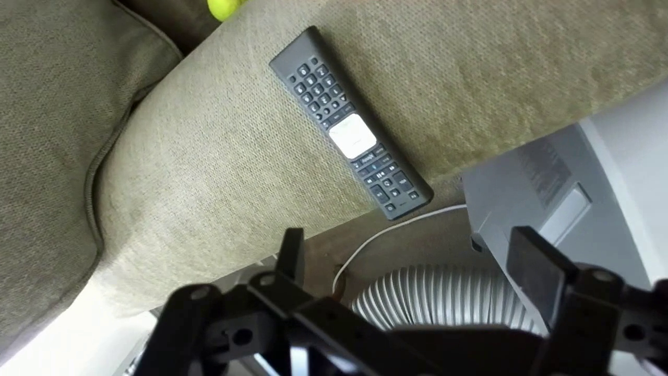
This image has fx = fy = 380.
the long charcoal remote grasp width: 4 centimeters
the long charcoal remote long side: 18 centimeters
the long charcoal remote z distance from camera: 34 centimeters
